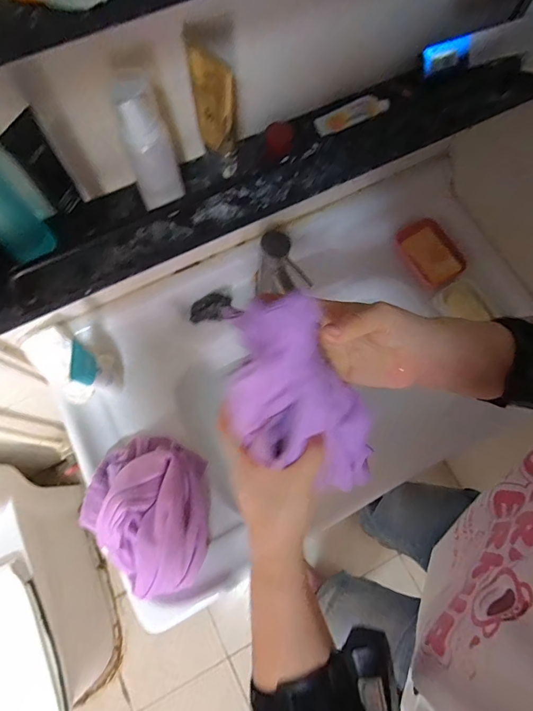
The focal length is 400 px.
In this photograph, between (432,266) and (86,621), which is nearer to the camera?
(432,266)

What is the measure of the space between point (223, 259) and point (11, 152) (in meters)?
0.416

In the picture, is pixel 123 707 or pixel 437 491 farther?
pixel 123 707

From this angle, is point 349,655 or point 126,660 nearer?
point 349,655

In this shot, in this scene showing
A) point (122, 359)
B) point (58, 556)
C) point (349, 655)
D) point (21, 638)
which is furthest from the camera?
point (58, 556)

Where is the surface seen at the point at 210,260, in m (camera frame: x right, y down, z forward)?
(-0.096, -0.164, 0.681)

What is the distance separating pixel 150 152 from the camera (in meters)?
0.354

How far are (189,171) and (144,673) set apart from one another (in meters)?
1.403

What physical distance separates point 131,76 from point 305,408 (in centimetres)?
29.1

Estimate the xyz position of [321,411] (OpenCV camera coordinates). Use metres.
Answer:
(0.045, 0.046, 0.325)

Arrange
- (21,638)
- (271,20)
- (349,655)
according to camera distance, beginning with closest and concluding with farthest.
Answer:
(349,655) → (271,20) → (21,638)

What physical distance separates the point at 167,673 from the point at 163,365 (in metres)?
1.062

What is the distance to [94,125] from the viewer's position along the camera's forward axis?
0.364 meters

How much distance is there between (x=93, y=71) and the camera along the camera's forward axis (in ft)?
1.094

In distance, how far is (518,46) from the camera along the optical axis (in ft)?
1.394

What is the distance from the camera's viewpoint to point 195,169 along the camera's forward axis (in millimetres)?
456

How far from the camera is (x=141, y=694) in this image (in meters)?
1.174

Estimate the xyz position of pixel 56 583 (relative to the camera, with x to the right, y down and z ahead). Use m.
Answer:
(-0.607, 0.659, 1.142)

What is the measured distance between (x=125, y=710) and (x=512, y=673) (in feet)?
4.562

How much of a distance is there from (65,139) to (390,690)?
0.530m

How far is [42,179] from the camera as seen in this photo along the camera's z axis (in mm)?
329

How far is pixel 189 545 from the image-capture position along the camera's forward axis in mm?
534

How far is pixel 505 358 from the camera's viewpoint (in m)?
0.346
